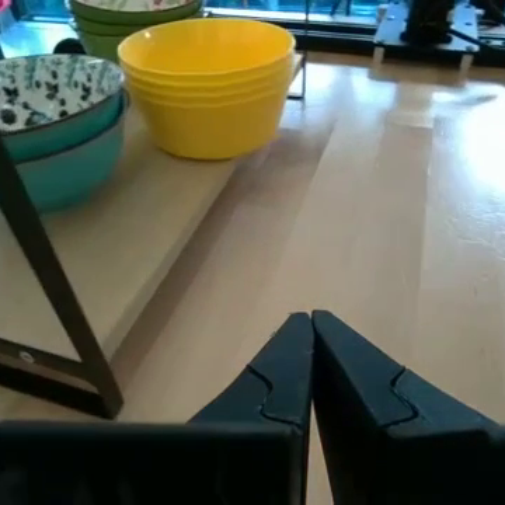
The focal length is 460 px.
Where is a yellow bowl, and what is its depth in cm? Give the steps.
Pixel: (216, 131)
Edges: (149, 127), (278, 123)
Size in the image = √((278 − 149)² + (127 − 123)²) = 129 px
True size ≈ 8.8 cm
Distance = focal length × true size ÷ size in the image = 460 × 8.8 ÷ 129 = 31.4 cm
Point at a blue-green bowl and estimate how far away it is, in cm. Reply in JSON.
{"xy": [63, 176], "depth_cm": 23.4}
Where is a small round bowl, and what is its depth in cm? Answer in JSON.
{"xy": [51, 93], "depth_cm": 29.4}
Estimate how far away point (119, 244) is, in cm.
25.2
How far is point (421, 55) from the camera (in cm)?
57.4
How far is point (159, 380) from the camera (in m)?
0.241
